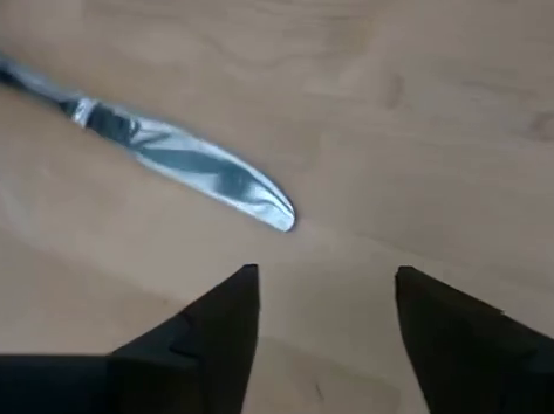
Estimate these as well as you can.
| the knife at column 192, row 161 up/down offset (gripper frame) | Up: 21 millimeters. |
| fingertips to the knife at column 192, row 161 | 80 millimeters. |
